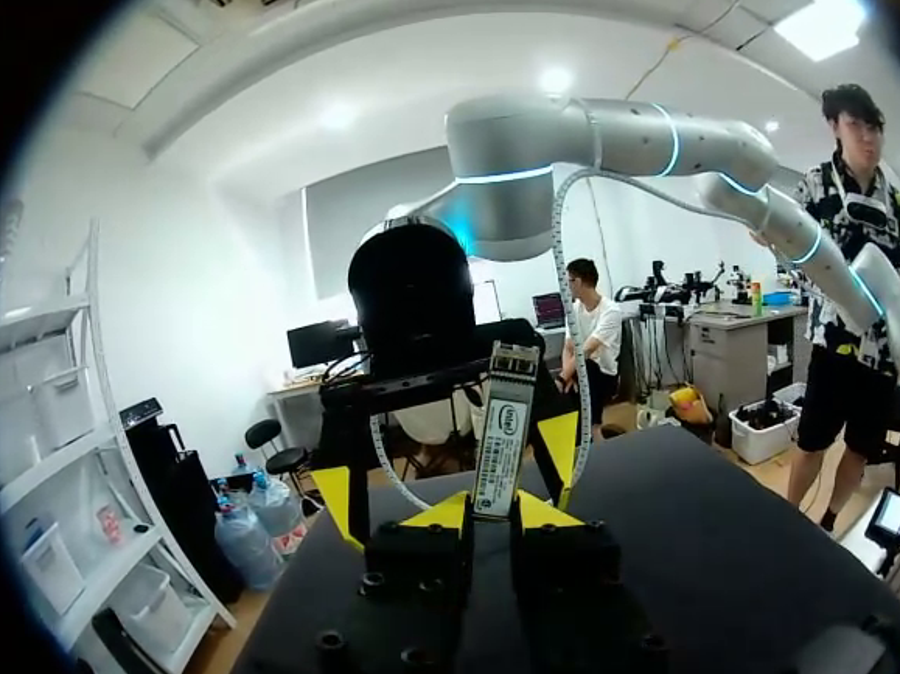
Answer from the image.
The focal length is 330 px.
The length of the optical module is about 5.9 cm.
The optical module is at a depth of 10.0 cm.
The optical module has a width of 1.4 cm.
